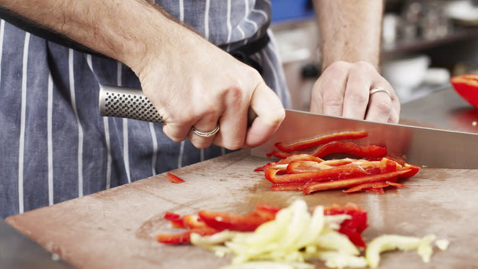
1. What is the depth value of the sliced red bell pepper at (352, 181)?
20.5 inches.
2. Estimate the real-world distance between the spot at pixel (398, 190) and the chopped vegetable pile at (335, 169).
2.0 inches.
3. Looking at this photo, what's the depth of the chopped vegetable pile at (335, 169)?
20.7 inches.
4. Would the silver ring at (206, 133) be more than 10 inches from the camera in this shot? Reply YES or NO.
YES.
5. How far from the camera would you say the knife handle at (135, 104) is?
20.9 inches.
6. Okay, the spot at pixel (145, 40) versus the spot at pixel (42, 56): which one's closer to the camera?
The spot at pixel (145, 40).
